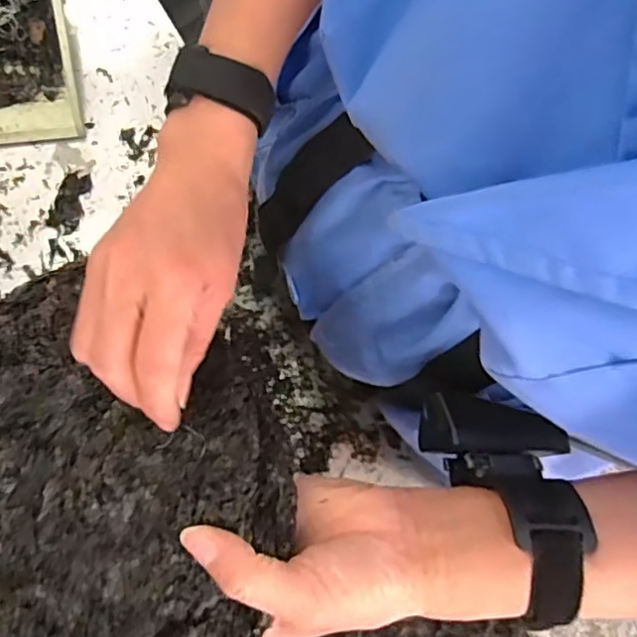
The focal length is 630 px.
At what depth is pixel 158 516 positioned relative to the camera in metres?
0.298

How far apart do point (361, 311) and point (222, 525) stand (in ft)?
0.469

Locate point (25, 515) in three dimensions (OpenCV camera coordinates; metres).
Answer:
(-0.142, 0.093, 0.300)

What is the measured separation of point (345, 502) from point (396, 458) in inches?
11.91

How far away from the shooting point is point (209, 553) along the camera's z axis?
0.282 metres

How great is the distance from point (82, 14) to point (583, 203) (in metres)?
0.576

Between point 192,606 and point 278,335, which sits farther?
point 278,335

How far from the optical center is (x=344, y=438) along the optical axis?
60.6 centimetres

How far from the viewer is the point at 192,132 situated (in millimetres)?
291

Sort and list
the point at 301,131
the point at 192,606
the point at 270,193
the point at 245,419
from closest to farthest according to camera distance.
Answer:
the point at 192,606 → the point at 245,419 → the point at 301,131 → the point at 270,193

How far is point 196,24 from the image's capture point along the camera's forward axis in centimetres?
113.5

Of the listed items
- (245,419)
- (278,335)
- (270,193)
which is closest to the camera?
(245,419)

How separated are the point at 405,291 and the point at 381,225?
0.037 m

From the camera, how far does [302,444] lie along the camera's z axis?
59.8cm

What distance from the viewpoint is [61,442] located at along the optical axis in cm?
31.4

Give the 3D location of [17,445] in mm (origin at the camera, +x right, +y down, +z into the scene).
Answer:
(-155, 65, 315)

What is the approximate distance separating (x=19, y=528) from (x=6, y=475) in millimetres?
27

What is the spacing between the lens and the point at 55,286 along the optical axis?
0.349 metres

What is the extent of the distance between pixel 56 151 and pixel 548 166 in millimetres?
497

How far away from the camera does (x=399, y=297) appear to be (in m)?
0.357

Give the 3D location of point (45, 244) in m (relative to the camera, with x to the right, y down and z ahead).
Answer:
(-0.256, -0.068, 0.550)

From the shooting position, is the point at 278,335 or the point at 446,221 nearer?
the point at 446,221

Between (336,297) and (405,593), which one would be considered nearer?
(405,593)
